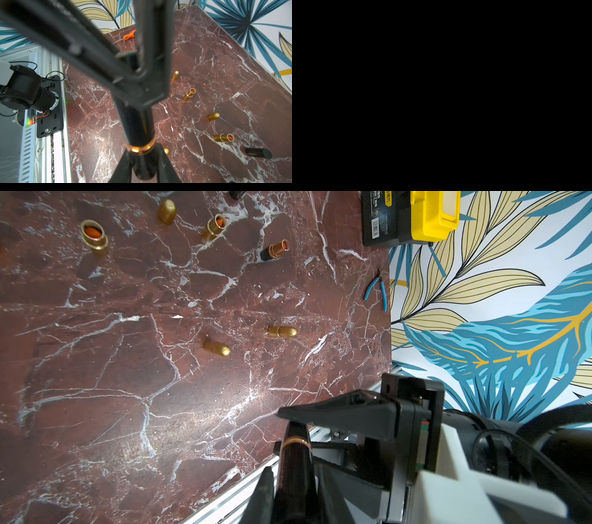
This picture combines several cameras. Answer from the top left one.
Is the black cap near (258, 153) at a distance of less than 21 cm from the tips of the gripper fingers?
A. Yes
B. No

B

